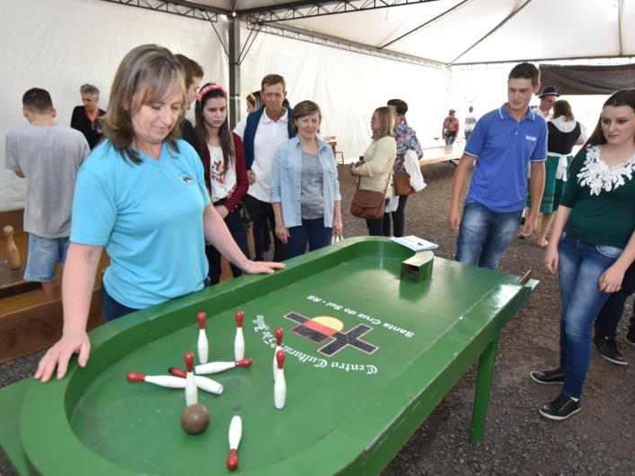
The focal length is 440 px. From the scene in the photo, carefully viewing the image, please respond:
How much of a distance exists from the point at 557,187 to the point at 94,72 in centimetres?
618

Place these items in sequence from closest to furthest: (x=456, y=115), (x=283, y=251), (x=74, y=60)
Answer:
1. (x=283, y=251)
2. (x=74, y=60)
3. (x=456, y=115)

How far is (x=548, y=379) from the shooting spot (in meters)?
2.85

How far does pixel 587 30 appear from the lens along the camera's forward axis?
10.2 metres

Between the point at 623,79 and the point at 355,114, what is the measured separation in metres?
6.82

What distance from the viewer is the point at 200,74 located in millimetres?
2770

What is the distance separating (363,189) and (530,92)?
184 centimetres

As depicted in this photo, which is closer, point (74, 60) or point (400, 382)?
point (400, 382)

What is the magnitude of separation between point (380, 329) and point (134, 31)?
610 cm

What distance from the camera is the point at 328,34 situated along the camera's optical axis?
31.3ft

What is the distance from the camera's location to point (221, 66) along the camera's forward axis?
7.67m

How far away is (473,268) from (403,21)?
9.02 meters

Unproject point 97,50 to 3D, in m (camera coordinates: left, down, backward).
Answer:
(2.90, -2.48, -5.74)

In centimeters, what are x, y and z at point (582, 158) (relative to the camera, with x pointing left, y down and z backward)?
(-135, -41, -231)

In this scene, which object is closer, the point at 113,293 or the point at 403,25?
the point at 113,293

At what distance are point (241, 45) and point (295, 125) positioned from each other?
541 centimetres

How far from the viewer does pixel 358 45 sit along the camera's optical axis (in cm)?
1051

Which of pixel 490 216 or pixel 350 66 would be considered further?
pixel 350 66

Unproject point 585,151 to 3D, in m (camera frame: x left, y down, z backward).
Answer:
(-1.37, -0.44, -2.31)

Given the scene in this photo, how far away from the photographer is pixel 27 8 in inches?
196

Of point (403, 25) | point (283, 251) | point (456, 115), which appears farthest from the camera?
point (456, 115)

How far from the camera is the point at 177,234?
154 cm

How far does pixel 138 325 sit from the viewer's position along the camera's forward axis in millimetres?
1500
